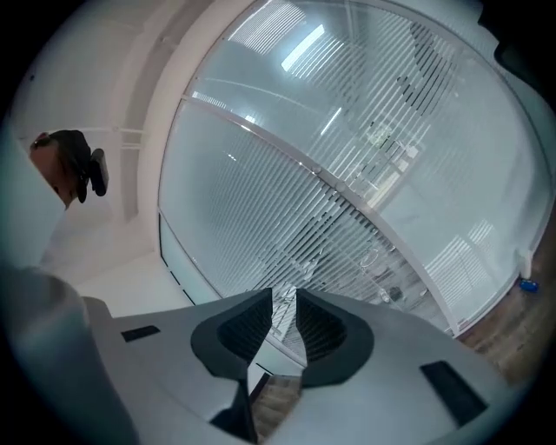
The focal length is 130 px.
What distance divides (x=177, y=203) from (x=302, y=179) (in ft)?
3.03

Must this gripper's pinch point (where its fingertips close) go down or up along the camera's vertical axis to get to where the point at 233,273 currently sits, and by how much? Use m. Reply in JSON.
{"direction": "down", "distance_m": 0.237}

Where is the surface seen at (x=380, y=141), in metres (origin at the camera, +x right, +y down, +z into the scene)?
(0.288, -0.238, 0.290)

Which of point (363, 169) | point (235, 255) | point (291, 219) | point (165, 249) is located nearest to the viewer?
point (363, 169)

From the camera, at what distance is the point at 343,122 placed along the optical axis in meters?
0.32

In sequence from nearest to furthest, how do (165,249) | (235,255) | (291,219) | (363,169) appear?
(363,169)
(291,219)
(235,255)
(165,249)

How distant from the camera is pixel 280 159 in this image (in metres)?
0.43

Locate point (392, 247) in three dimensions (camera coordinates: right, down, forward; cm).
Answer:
(35.9, 7.7, 34.5)

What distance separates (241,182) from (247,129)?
8.61 inches

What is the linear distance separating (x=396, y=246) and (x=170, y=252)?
6.023 ft

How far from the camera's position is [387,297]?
14.95 inches

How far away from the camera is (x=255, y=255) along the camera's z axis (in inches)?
23.39

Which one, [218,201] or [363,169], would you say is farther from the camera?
[218,201]

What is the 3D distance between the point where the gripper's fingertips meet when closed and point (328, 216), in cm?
35.6

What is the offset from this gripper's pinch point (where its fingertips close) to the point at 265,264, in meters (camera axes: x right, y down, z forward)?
(-0.063, 0.136, 0.478)

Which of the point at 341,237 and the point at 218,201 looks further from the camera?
the point at 218,201

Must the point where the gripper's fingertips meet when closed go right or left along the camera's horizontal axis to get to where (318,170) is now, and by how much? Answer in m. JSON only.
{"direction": "right", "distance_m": 0.126}

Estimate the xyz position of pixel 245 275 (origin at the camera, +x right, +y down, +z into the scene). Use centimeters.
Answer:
(-19.0, 28.4, 66.9)

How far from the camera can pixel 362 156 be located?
0.33m

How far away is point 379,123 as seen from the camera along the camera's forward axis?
275 mm

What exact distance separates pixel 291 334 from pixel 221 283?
554mm

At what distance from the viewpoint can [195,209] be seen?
71.9 cm

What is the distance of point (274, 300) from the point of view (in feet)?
2.05

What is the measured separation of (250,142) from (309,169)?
10.28 inches

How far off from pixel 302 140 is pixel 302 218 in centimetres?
26.3

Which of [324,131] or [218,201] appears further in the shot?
[218,201]

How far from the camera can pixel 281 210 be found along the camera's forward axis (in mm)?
482
